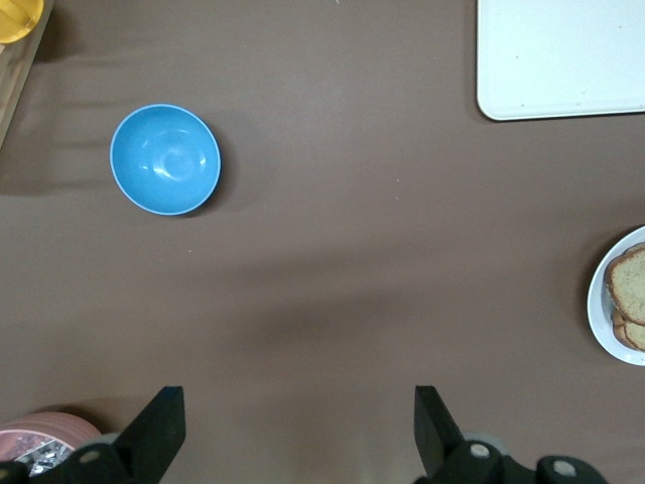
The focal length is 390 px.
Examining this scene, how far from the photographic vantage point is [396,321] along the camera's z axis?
0.587 metres

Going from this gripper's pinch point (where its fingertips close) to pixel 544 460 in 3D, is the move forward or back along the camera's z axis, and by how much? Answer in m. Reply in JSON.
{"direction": "back", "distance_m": 0.065}

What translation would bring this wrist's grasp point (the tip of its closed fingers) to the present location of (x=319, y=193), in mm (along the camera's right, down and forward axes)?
(2, -137, 384)

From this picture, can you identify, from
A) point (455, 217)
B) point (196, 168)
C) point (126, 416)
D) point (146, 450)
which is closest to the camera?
point (146, 450)

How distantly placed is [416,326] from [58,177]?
551 mm

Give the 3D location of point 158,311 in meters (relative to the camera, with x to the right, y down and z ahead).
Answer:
(-0.245, 0.095, 0.571)

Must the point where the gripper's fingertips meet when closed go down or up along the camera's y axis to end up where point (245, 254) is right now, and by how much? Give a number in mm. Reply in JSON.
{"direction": "up", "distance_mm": 51}

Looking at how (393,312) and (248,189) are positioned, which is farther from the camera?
(393,312)

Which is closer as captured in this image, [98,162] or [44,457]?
[98,162]

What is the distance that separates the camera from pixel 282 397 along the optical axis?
60.3 cm

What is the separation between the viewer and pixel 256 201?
547mm

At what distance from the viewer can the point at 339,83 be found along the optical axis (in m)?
0.522

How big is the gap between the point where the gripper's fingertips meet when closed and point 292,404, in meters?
0.480

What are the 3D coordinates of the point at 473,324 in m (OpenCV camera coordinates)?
(0.225, 0.118, 0.593)

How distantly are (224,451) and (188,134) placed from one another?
48.5cm

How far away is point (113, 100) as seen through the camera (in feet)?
1.691

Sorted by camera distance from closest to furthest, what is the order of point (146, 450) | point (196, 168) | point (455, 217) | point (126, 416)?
point (146, 450) → point (196, 168) → point (455, 217) → point (126, 416)

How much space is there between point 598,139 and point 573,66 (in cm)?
10.8

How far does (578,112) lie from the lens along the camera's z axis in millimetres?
539

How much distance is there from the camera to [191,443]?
61.2cm

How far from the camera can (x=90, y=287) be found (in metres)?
0.560

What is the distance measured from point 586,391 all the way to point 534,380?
0.090m

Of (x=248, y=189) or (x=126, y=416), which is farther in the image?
(x=126, y=416)

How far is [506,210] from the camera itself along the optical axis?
562 mm

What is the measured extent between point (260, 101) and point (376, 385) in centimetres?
45.1

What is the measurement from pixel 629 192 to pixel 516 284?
0.209m

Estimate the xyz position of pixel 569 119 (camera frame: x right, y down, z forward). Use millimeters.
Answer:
(342, -178, 542)
